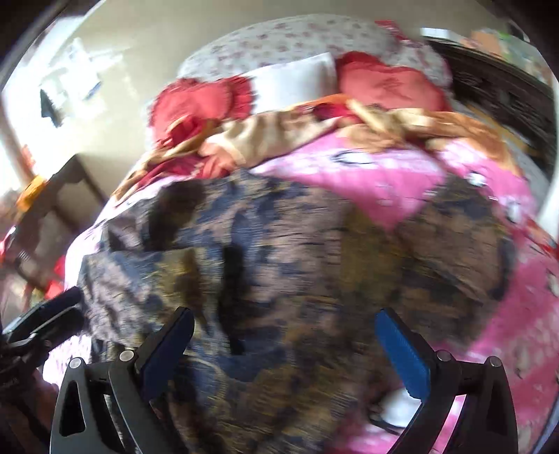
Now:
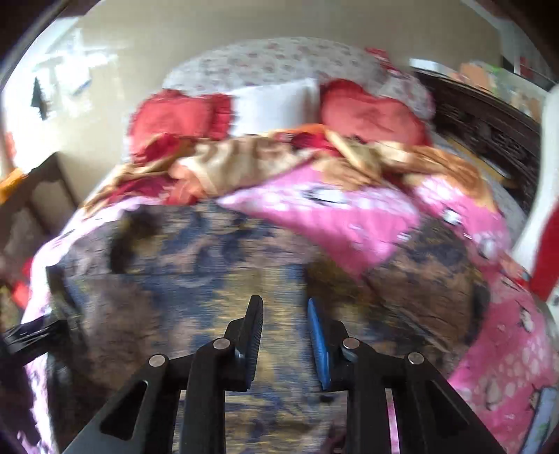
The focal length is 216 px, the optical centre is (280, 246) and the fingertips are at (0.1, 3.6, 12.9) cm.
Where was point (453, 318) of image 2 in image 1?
[483, 268]
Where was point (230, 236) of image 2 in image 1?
[263, 199]
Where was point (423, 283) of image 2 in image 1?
[451, 235]
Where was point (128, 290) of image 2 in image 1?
[167, 260]
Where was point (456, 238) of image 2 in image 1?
[482, 197]
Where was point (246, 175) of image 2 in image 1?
[274, 145]
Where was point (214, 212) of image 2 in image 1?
[247, 179]
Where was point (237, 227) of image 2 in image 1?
[269, 190]
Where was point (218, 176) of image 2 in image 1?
[246, 149]
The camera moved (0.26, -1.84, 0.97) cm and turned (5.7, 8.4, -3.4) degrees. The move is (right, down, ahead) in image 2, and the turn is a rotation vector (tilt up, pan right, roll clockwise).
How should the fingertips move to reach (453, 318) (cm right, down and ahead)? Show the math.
Same point in image 1: (483, 268)
Lens distortion: too large to triangulate
Depth ≈ 12.3 cm
Right of the camera ≈ 13.8 cm
Down from the camera ≈ 5.8 cm
Offset = (right, down, depth) − fingertips = (13.8, 5.8, 12.3) − (0.1, 3.6, 12.9) = (13.7, 2.2, -0.6) cm
Between the fingers? no
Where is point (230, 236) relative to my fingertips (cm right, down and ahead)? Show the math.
Same point in image 1: (263, 199)
Lens distortion: too large to triangulate
Depth ≈ 19.4 cm
Right of the camera ≈ -4.7 cm
Down from the camera ≈ -0.9 cm
Offset = (right, down, depth) − fingertips = (-4.7, -0.9, 19.4) − (0.1, 3.6, 12.9) = (-4.8, -4.5, 6.5) cm
Between the fingers? no
